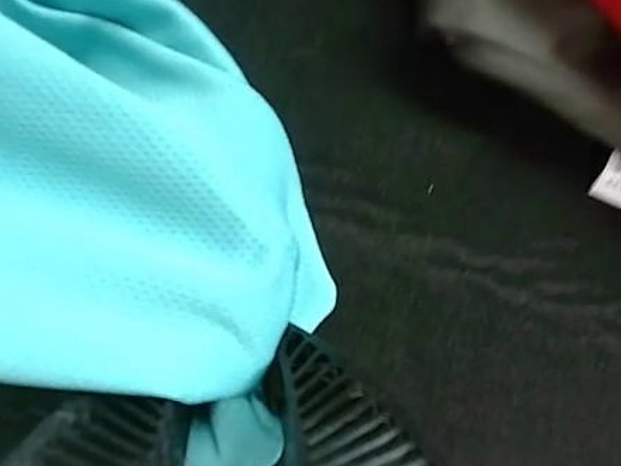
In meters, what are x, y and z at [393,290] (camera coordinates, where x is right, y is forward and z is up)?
(0.025, 0.199, -0.017)

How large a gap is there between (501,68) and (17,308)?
0.128 meters

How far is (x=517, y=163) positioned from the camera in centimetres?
20.5

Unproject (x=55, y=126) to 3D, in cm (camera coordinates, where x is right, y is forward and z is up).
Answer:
(-4.4, 10.8, 1.8)

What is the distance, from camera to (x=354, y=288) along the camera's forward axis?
0.196 m

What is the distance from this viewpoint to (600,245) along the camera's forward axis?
0.704 feet

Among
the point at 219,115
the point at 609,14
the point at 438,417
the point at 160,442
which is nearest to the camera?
the point at 160,442

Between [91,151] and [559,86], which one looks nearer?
[91,151]

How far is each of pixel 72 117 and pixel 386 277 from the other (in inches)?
4.56

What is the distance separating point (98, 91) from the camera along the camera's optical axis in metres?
0.107

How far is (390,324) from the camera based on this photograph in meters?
0.200

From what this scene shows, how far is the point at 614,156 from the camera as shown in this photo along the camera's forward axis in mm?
203

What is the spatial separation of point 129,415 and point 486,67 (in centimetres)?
12.4

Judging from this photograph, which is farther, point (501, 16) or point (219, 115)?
point (501, 16)

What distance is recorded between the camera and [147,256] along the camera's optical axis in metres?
0.112

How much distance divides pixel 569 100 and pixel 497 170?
3.4 cm

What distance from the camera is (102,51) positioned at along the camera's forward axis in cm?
13.0

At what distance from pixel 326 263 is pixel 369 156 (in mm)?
34

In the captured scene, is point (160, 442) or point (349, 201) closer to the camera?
point (160, 442)

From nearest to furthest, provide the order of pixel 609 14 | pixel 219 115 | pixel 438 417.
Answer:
pixel 219 115 < pixel 609 14 < pixel 438 417

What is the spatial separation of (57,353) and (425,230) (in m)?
0.123

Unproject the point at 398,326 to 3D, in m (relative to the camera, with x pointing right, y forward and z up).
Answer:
(0.027, 0.200, -0.029)

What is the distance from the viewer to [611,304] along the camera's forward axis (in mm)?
217
